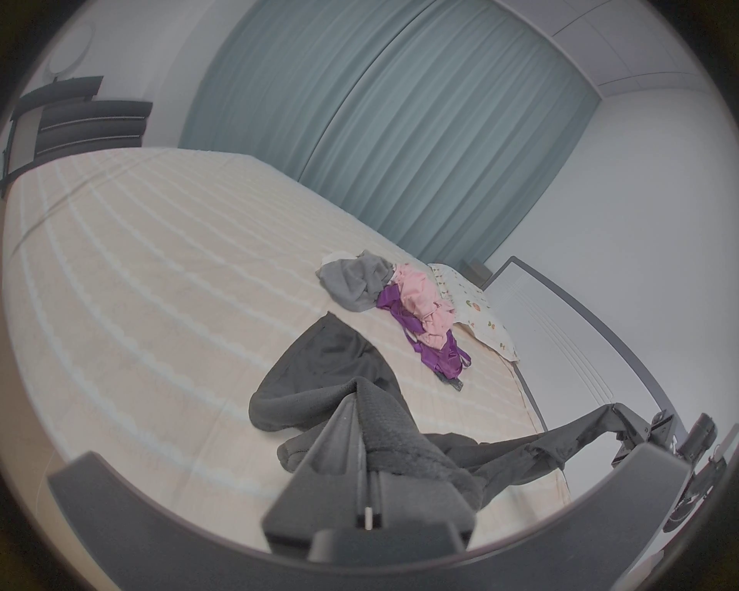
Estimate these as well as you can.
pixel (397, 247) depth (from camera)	126.8cm
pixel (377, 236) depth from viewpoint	118.9cm
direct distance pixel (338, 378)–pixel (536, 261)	139.9cm
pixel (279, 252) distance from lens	46.5cm
